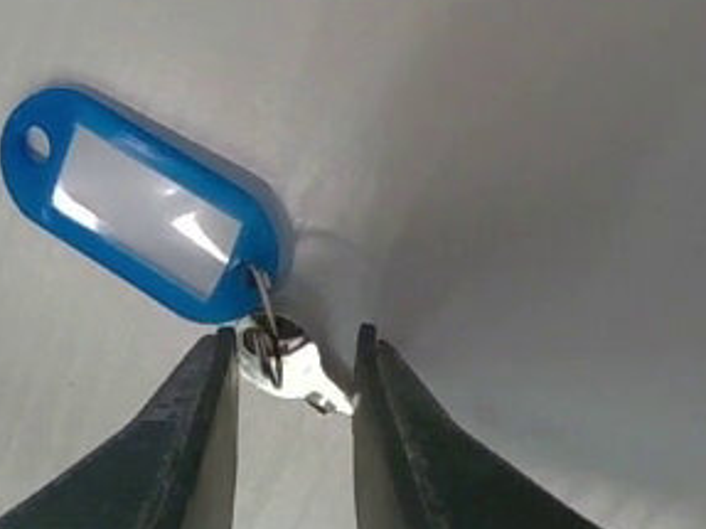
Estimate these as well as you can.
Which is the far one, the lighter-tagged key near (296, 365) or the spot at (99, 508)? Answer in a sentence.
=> Comparing the spot at (99, 508) and the lighter-tagged key near (296, 365), the more distant object is the lighter-tagged key near (296, 365).
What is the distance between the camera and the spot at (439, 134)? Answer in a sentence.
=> The spot at (439, 134) has a depth from the camera of 14.3 centimeters.
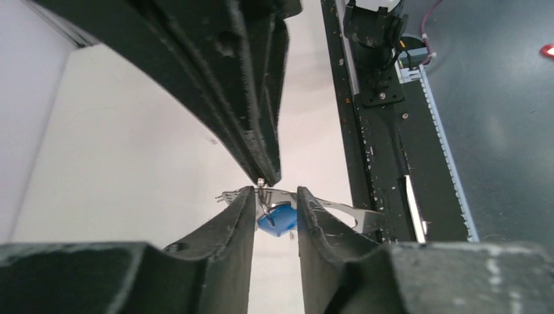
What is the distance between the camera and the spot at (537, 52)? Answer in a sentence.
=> The spot at (537, 52) has a depth from the camera of 47.1 centimeters.
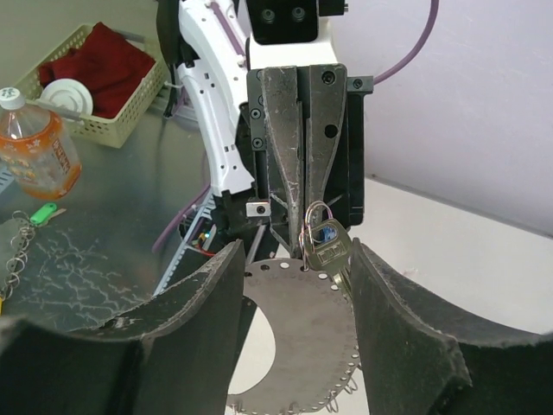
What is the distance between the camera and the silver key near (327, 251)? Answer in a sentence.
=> The silver key near (327, 251) has a depth from the camera of 16.7 centimeters.
